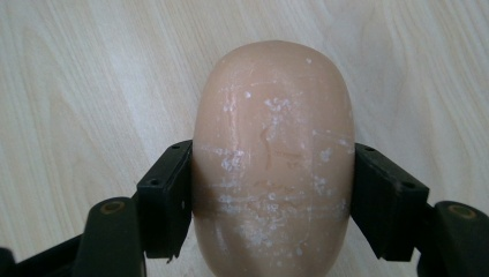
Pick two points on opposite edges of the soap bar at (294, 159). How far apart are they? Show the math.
Actual size ≈ 5.2 cm
Edge pixels: (193, 159), (353, 159)
Apparent size = 353 - 193 = 160 px
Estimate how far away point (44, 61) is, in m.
0.141
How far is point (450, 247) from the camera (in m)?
0.053
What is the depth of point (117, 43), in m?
0.141
